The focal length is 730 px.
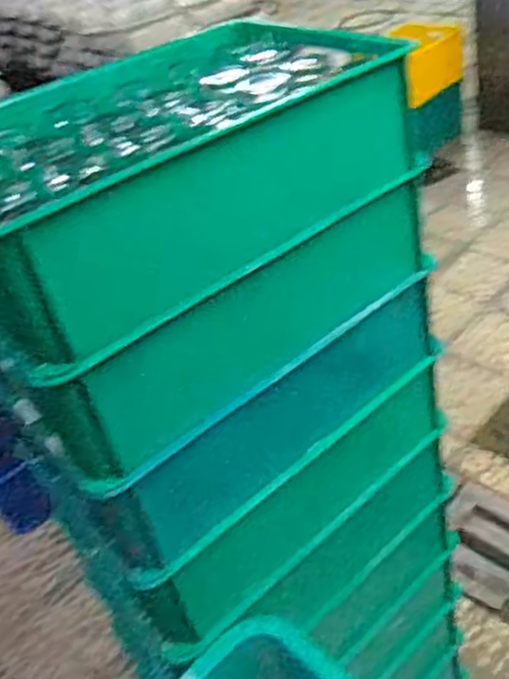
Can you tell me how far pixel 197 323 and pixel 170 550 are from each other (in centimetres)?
23.9

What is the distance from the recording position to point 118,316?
661mm

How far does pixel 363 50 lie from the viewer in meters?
0.843

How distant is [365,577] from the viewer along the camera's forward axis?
1.043 meters

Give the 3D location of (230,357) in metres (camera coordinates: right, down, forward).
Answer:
(-0.023, 0.017, 0.770)

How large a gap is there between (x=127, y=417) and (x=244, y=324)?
154 millimetres

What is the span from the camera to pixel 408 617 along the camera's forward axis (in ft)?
3.897

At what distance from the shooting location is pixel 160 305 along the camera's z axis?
69.3cm

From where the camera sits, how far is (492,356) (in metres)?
2.497

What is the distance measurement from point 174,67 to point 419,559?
80.7cm

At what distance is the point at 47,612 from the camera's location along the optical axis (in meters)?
2.009

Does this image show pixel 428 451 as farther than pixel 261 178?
Yes

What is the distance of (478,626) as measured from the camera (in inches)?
66.52

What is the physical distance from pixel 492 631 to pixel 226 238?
131.9 cm

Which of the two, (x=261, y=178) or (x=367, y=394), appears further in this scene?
(x=367, y=394)

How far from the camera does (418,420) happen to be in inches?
40.57

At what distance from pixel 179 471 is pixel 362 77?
1.465 ft

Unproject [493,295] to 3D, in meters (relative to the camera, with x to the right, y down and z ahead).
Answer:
(0.930, -0.172, 2.730)

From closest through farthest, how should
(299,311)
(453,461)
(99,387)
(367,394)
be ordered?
(99,387)
(299,311)
(367,394)
(453,461)

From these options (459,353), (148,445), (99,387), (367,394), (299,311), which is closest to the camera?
(99,387)

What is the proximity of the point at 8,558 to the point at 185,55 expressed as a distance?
5.570 feet

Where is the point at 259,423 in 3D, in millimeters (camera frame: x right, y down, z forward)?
(9, 91, 821)
